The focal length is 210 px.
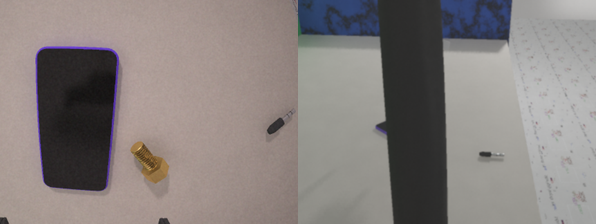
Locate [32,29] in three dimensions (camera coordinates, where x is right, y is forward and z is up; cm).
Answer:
(-10.3, 15.9, 8.1)

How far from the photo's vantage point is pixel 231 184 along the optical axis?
27.2 centimetres

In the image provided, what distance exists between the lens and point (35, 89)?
178mm

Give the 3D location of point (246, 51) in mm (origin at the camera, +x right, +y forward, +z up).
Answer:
(112, 211, 68)

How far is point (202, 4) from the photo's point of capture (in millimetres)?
186

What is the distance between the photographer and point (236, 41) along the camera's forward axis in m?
0.205

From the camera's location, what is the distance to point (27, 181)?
0.683ft

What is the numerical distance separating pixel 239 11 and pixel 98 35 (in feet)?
0.504

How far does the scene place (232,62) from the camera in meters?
0.212

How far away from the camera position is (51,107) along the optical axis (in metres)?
0.179

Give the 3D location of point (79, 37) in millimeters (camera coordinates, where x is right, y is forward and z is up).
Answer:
(-60, 173, 70)

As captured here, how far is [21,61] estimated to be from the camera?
0.166 m

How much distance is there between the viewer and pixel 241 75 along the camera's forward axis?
0.719ft
